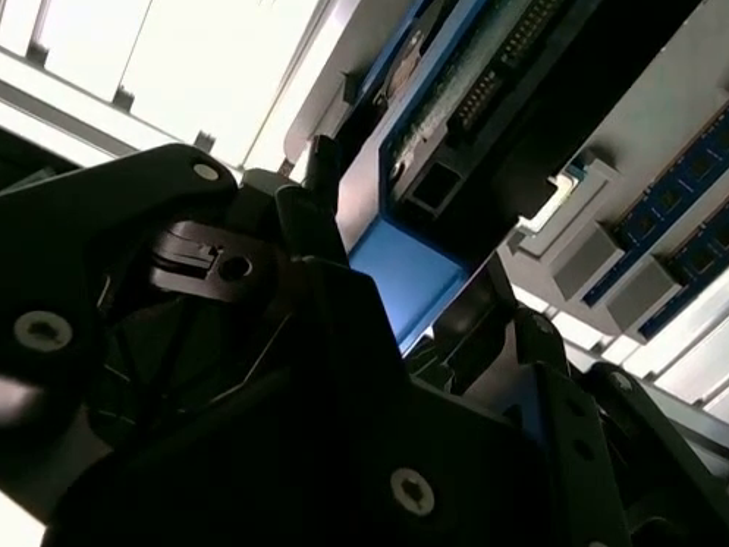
How far is the spot at pixel (585, 257) from me, looking through this camera? (Unit: inches) Roughly is fine. Number only.
11
Hey, which is nearer the camera, the spot at pixel (299, 65) or the spot at pixel (593, 443)?
spot at pixel (593, 443)
I need the actual distance from the spot at pixel (585, 257) to the spot at pixel (2, 241), not the on-screen one. (Unit: inches) Roughly is fine. Number only.
10
Is the spot at pixel (461, 216) more remote from the camera than the spot at pixel (2, 241)? Answer yes or no.
Yes.
How far off is the spot at pixel (179, 207) from the spot at pixel (593, 443)? (Unit: inches) Roughly is fine. Number only.
3
how far away is the spot at pixel (179, 207) from the camera in this shot
(Unit: inches) Roughly is fine. Number only.
4
distance from camera to the spot at pixel (581, 515)? (Unit: inches) Roughly is fine. Number only.
3
